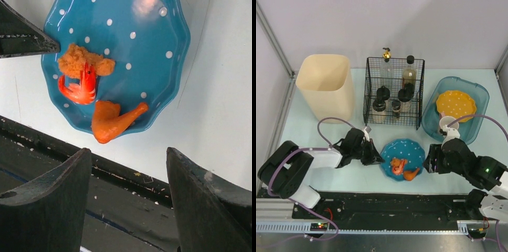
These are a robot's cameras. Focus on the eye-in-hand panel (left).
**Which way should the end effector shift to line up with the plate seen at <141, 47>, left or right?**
right

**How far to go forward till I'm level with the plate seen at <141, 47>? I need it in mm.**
roughly 155 mm

